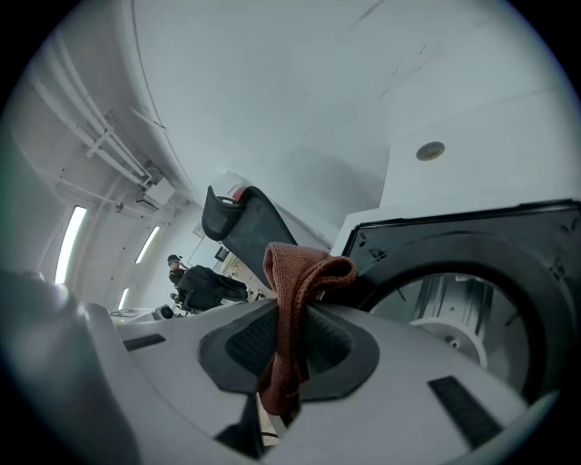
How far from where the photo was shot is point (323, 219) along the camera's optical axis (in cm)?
95.3

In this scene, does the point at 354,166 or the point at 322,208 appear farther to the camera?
the point at 322,208

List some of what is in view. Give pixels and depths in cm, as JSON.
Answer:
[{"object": "cloth", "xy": [293, 300], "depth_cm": 9.4}, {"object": "seated person", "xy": [195, 286], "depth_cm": 126.3}]

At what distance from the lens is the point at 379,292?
0.315 feet

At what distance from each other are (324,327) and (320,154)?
582 millimetres

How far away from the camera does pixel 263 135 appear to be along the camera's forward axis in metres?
0.55

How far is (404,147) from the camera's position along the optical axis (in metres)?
0.27

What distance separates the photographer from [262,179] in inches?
35.48

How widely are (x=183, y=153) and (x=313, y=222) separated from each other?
1567 millimetres

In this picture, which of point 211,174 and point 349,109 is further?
point 211,174

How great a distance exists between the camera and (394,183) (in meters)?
0.25

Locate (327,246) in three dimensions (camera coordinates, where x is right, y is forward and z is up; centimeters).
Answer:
(36.5, 138.9, -14.3)

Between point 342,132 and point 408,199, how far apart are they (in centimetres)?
32.4

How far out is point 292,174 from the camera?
2.317 ft

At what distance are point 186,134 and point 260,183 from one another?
0.78 meters

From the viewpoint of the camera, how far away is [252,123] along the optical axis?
1.676 feet

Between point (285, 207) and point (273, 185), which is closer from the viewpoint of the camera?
point (273, 185)

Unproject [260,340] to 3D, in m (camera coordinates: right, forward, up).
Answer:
(-0.020, 0.074, -0.069)
